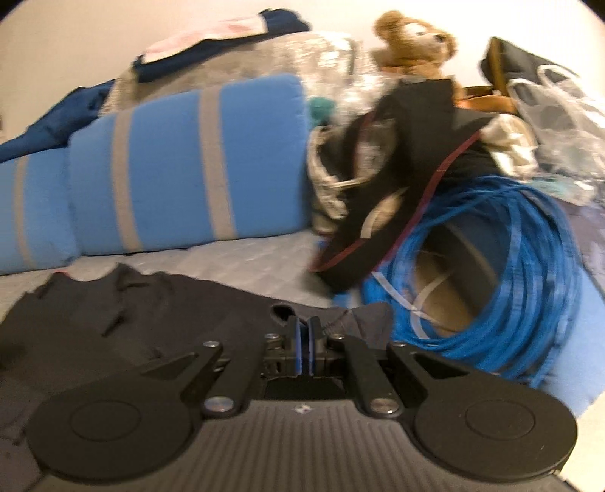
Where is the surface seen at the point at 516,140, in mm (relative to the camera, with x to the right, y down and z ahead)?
(312, -168, 292)

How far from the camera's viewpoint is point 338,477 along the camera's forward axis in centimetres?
3.7

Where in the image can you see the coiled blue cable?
(529, 257)

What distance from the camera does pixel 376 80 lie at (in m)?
0.489

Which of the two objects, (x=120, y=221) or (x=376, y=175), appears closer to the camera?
(x=376, y=175)

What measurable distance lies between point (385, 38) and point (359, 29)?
0.112m

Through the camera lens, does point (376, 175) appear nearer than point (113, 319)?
No

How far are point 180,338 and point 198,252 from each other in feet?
0.691

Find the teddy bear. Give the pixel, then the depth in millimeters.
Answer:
[412, 38], 540 millimeters

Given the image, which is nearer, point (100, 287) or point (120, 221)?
point (100, 287)

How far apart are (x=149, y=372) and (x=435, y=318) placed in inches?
14.23

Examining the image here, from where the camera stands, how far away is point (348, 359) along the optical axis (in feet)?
0.269

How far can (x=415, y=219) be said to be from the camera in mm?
357

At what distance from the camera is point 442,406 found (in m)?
0.053

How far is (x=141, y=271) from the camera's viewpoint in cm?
52.0

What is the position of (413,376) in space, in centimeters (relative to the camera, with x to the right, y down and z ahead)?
(3.0, 3.2, 6.7)

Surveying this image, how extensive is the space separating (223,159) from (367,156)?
0.267 meters

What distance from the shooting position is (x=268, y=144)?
1.652ft

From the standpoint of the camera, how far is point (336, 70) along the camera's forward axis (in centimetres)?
56.9
